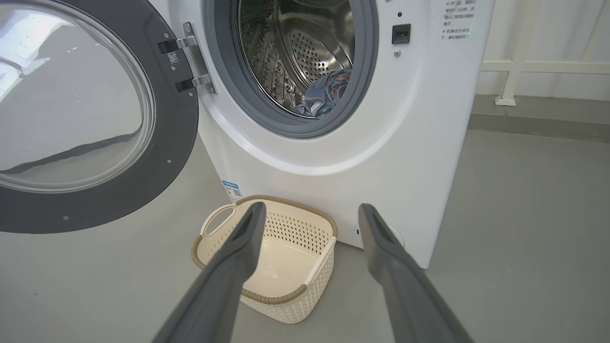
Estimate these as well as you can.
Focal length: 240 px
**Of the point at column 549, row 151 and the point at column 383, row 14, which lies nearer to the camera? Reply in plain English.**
The nearer one is the point at column 383, row 14.

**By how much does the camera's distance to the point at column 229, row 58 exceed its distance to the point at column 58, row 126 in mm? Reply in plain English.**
123 mm, approximately.

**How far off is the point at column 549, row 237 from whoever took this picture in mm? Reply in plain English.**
The depth is 487 mm.

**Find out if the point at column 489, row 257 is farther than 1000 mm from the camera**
Nope.

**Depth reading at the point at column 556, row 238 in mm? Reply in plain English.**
It's roughly 482 mm from the lens.

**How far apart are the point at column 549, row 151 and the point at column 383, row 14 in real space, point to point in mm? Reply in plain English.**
They're about 873 mm apart.

